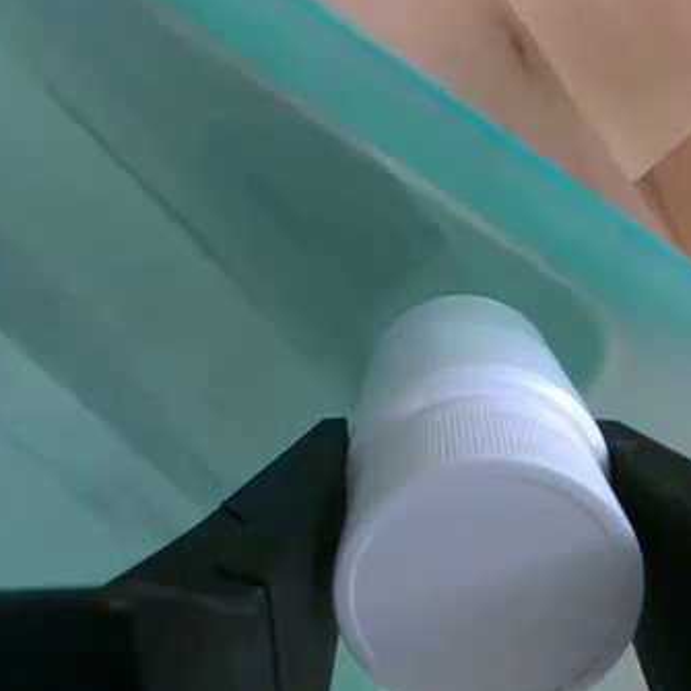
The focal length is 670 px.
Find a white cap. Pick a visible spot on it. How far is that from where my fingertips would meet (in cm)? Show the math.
Where the fingertips would meet: pixel (483, 445), depth ≈ 10.9 cm
White cap: pixel (491, 570), depth ≈ 7.1 cm
Forward = object depth - fingertip depth = 7.1 - 10.9 = -3.8 cm
Right of the fingertips ≈ -0.3 cm
Down from the fingertips ≈ 0.7 cm
Total distance = sqrt(forward^2 + right^2 + down^2) = sqrt((-3.8)^2 + (-0.3)^2 + 0.7^2) = 3.9 cm
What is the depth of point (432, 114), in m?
0.146
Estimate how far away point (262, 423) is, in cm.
15.6
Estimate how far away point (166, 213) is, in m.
0.141
